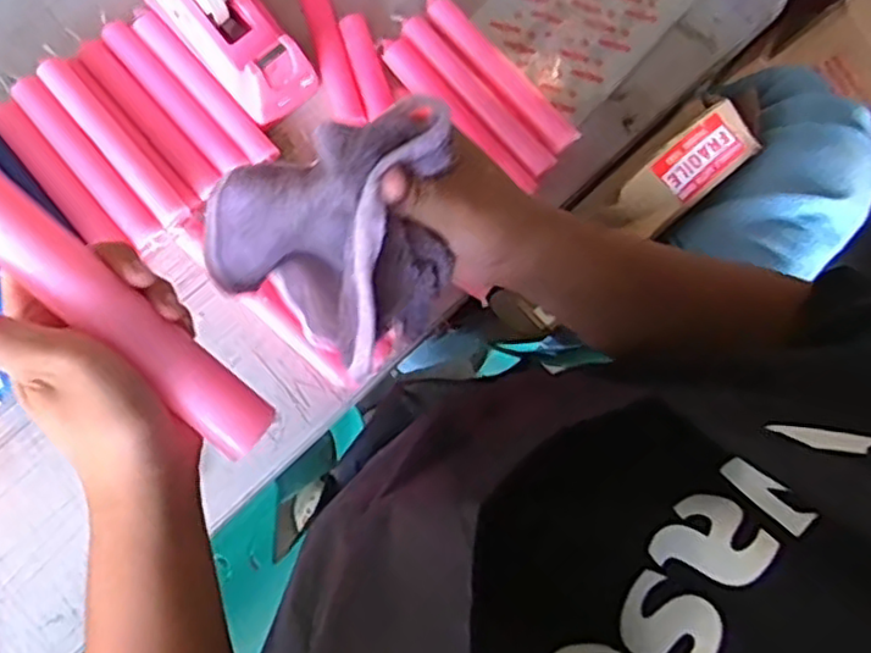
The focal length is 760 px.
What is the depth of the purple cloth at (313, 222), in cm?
31.9
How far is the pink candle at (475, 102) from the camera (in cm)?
72.5
